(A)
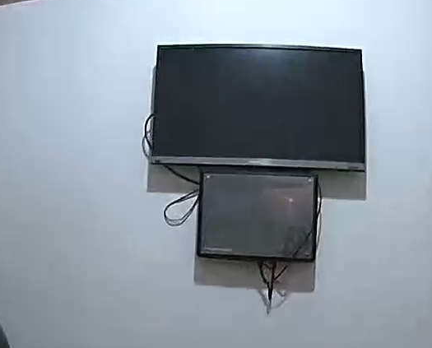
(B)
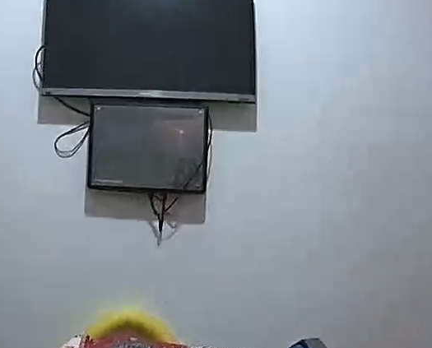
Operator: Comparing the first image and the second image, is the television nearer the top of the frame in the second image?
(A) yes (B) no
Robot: A
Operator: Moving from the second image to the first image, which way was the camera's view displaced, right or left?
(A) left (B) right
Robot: A
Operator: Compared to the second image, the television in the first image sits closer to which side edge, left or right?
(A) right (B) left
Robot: A
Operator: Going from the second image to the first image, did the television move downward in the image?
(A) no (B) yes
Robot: B
